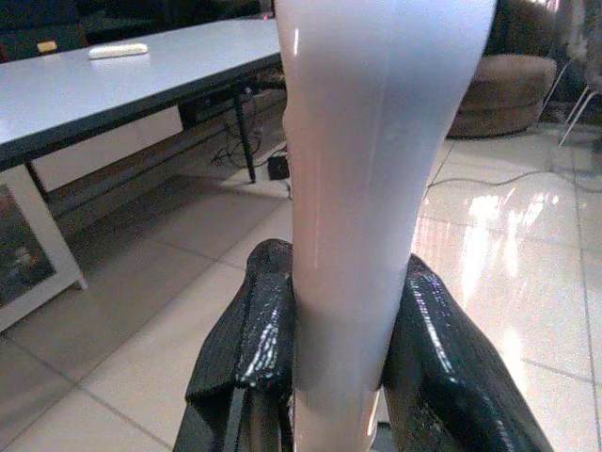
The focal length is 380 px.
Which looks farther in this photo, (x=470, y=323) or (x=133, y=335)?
(x=133, y=335)

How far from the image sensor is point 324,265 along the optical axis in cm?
6.3

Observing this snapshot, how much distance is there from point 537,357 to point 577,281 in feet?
0.985

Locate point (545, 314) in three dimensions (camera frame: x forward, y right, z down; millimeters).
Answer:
(920, 584, 214)

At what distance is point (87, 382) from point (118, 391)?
8.5 cm

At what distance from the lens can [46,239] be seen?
3.394ft

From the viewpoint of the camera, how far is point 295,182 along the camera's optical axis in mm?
62

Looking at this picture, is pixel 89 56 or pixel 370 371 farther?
pixel 89 56

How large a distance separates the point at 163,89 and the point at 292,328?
52.6 centimetres

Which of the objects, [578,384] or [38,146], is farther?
[578,384]

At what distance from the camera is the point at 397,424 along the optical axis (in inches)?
2.63

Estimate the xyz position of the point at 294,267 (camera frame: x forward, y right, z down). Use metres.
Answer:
(0.070, -0.002, 0.008)

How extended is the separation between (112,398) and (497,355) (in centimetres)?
96.4

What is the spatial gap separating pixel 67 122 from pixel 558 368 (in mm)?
982

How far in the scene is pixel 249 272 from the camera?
71mm

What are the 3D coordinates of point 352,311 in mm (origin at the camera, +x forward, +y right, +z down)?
(66, 8, 15)

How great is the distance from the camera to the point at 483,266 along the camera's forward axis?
1.073 metres

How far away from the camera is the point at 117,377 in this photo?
34.53 inches

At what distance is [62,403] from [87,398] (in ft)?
0.179

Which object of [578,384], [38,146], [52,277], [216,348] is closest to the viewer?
[216,348]

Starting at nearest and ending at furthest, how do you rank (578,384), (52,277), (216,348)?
(216,348)
(578,384)
(52,277)

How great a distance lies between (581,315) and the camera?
2.985ft

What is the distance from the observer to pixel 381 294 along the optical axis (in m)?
0.065
